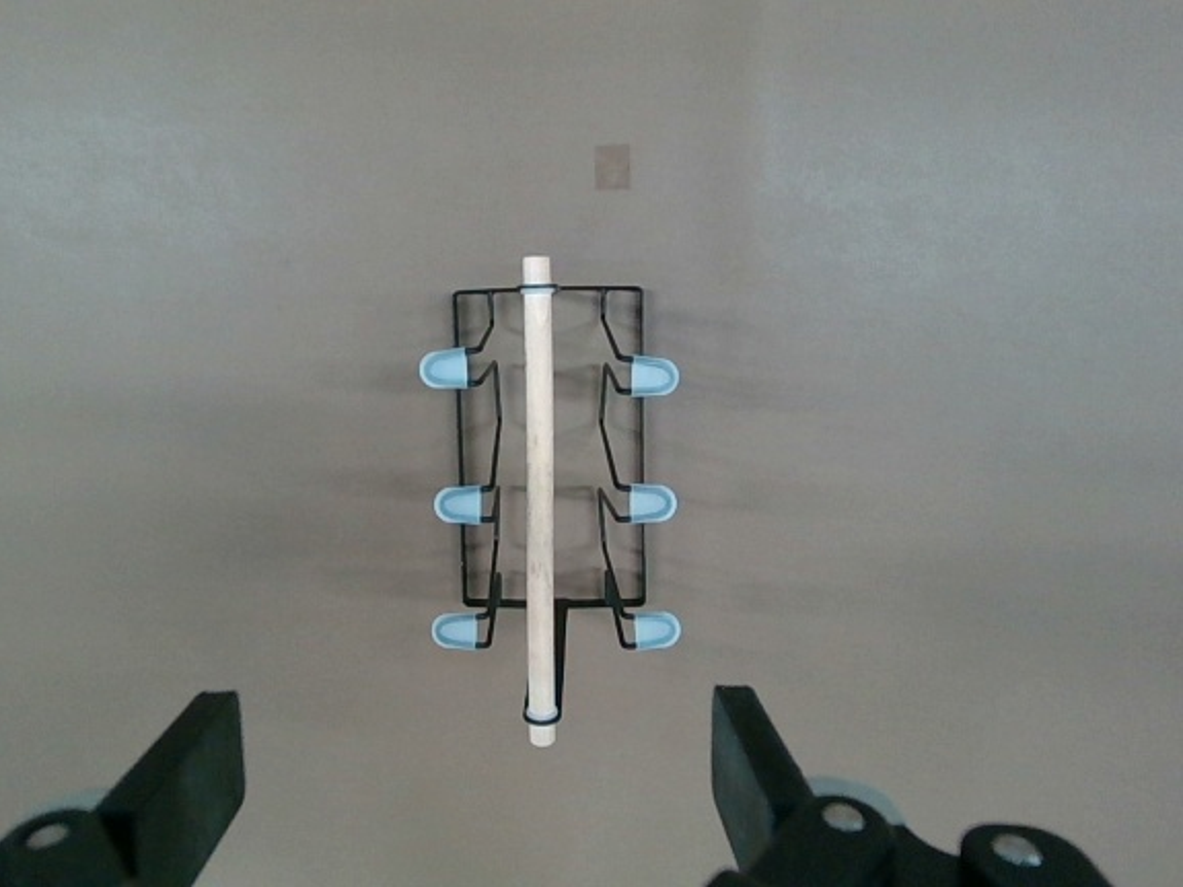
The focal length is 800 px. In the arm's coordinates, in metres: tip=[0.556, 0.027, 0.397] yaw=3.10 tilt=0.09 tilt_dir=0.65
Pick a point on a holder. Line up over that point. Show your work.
Holder: at (644, 505)
Going straight down, the gripper lands at: (544, 455)
Gap right in the image ≈ 0.052 m
Gap up in the image ≈ -0.031 m
Image right, in the arm's axes = (cos(yaw), sin(yaw)) = (cos(3.10), sin(3.10)) = (-0.999, 0.042)
Image up, in the arm's axes = (-sin(yaw), cos(yaw)) = (-0.042, -0.999)
Move = gap right · image right + gap up · image up = 0.052 · (-0.999, 0.042) + (-0.031) · (-0.042, -0.999) = (-0.051, 0.033) m
Goal = tip + move = (0.556, 0.027) + (-0.051, 0.033) = (0.505, 0.060) m
Distance to move = √((-0.051)² + 0.033²) = 0.061 m
Lined up to begin with (within 0.02 m)? 0.061 ≥ 0.02, so no
